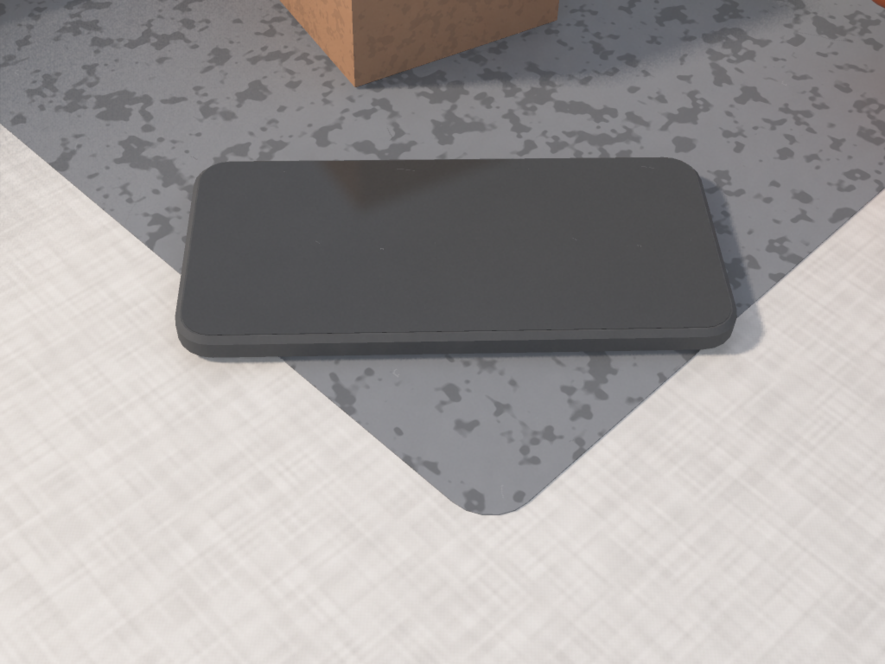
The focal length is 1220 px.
| camera-nearest of the phone at (451,258) and pixel (420,16) | phone at (451,258) |
| more distant of pixel (751,54) / pixel (245,320) | pixel (751,54) |
| nearer item, pixel (461,186) vs pixel (15,513) | pixel (15,513) |
| the phone at (451,258) → pixel (751,54) length (centimetres) | 14.9 |
